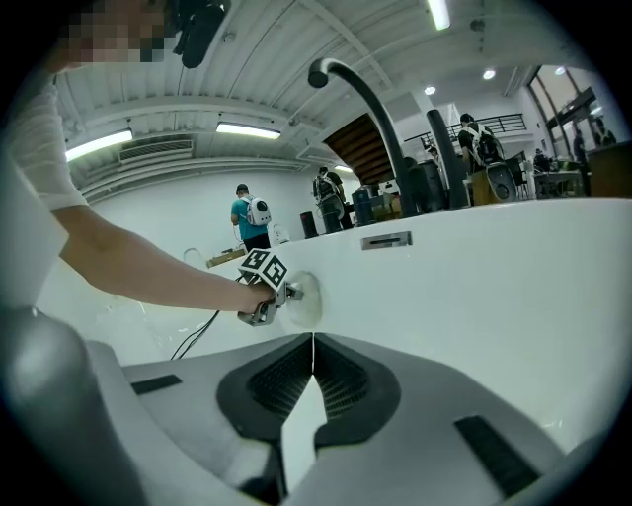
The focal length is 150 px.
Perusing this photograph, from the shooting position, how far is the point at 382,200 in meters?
2.080

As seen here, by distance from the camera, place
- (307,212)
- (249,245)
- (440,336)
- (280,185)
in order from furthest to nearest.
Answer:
(280,185)
(249,245)
(307,212)
(440,336)

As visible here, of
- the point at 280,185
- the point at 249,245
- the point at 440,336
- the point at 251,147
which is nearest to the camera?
the point at 440,336

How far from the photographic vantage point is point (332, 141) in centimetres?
307.9

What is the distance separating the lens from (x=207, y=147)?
6.872 ft

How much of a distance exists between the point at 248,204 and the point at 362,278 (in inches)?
84.51

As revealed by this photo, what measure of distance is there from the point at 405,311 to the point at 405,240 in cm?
14.9

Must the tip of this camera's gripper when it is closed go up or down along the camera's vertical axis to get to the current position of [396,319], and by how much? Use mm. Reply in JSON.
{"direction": "down", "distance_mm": 83}

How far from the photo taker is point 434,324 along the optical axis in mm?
236

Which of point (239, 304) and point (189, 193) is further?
point (189, 193)

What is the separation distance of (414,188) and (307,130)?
105.35 inches

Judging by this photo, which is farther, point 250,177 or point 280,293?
point 250,177

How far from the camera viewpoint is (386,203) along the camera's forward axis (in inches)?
92.93

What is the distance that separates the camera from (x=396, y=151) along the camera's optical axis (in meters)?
0.231

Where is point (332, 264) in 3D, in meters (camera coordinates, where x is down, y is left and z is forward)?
(0.017, -0.045, 0.398)

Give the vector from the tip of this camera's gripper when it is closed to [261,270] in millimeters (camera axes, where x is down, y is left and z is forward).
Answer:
(-29, 102, 180)

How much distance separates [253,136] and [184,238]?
7.691 feet

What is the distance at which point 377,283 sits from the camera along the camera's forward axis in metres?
0.314

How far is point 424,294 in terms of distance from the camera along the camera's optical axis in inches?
9.73

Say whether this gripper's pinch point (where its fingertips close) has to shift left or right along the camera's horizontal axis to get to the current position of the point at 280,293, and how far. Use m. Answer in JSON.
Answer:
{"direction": "left", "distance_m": 0.073}

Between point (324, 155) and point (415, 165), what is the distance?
3223mm

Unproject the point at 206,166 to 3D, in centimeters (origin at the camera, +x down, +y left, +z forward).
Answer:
(-171.5, 203.1, 215.2)

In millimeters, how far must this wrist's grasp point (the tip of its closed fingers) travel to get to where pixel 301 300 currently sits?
354

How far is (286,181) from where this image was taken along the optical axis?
374.2 cm

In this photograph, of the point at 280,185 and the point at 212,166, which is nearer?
the point at 212,166

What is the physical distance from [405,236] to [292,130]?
3.530 metres

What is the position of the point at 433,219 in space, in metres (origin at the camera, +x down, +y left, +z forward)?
(-0.068, -0.207, 0.219)
